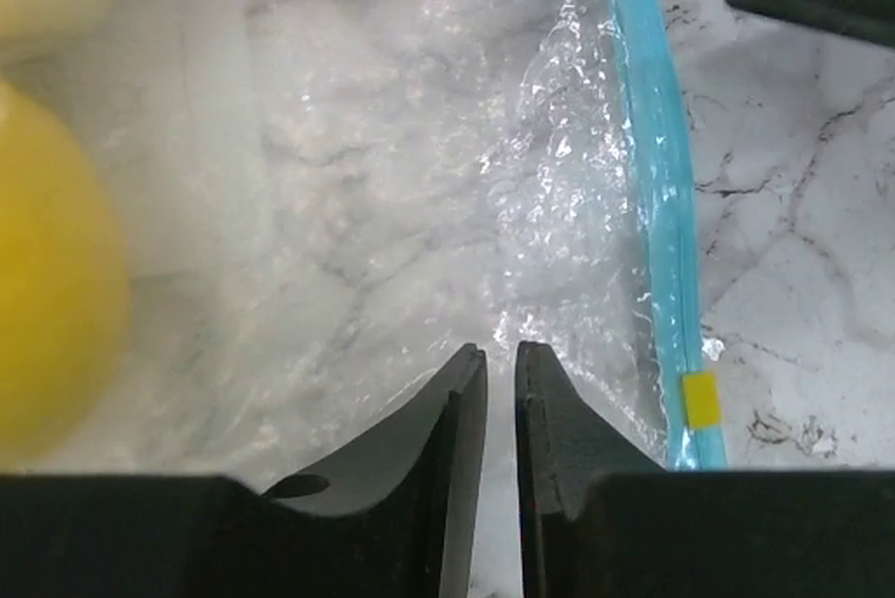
Find the depth of the lemon at (49,281).
a: 1 cm b: 2 cm c: 10 cm d: 5 cm
-> c
lateral offset of the lemon at (49,281) from the gripper fingers?
a: 7 cm right b: 7 cm left
-> b
